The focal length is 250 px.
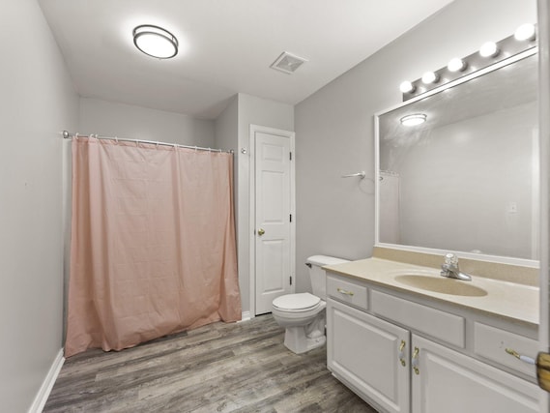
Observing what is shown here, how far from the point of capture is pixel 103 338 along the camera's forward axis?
2.12 meters

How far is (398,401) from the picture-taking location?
124 cm

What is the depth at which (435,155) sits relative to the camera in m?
1.62

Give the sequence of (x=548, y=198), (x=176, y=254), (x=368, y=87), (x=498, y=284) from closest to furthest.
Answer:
(x=548, y=198) → (x=498, y=284) → (x=368, y=87) → (x=176, y=254)

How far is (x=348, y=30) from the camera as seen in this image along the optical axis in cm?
176

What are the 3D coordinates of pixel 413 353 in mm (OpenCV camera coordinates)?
(666, 708, 1193)

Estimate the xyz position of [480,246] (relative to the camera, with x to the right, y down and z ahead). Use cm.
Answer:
(116, 22, 140)

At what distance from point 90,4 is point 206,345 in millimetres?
2613

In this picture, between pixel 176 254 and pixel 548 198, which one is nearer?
pixel 548 198

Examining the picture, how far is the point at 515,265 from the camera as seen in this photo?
1.26m

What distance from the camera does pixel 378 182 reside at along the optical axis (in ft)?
6.39

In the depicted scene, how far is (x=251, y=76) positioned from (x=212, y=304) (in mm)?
2330

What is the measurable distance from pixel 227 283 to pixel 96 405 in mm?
1333

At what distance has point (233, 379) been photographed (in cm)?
173

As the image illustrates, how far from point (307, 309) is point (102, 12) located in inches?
98.8

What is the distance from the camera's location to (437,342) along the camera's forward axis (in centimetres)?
112

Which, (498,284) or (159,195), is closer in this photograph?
(498,284)

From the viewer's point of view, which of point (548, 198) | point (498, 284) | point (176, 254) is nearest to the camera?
point (548, 198)

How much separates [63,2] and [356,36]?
1.90 meters

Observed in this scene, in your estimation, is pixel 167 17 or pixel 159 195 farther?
pixel 159 195

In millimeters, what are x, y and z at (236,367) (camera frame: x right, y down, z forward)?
(-293, 1217, 1865)

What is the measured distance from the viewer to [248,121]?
8.87 feet

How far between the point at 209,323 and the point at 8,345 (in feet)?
5.49
